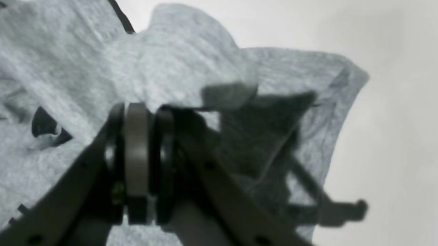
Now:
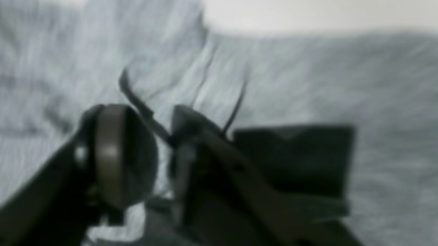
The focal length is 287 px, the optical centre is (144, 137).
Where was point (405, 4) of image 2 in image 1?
[273, 26]
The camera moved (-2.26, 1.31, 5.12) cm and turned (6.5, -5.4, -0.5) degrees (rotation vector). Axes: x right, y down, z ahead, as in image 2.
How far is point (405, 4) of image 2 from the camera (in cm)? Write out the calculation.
Same point in image 1: (273, 26)
Lens distortion: small
Without the rotation = (273, 26) rotated by (-6.5, 5.4, 0.5) degrees = (302, 59)
Disparity in x = 302 - 405 = -103 px
Pixels from centre = 302 - 144 = 158 px
Depth = (focal length * move right - pixels from centre * move ahead) / disparity = (287 * (-2.26) - 158 * 5.12) / (-103) = (-648.62 - 808.96) / (-103) = -1457.58 / (-103) = 14.2 cm
